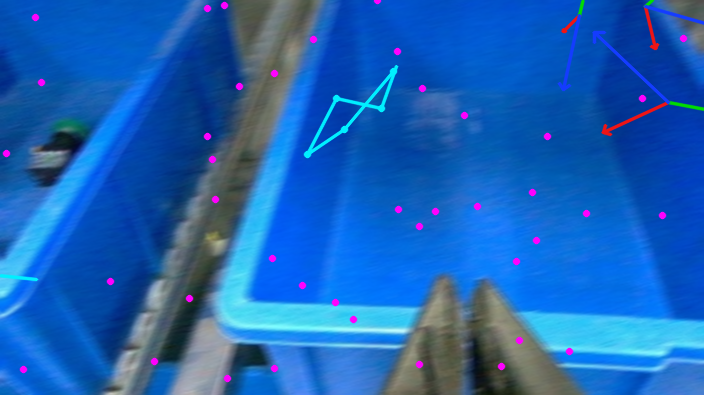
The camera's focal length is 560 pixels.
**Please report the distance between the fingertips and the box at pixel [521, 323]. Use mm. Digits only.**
20

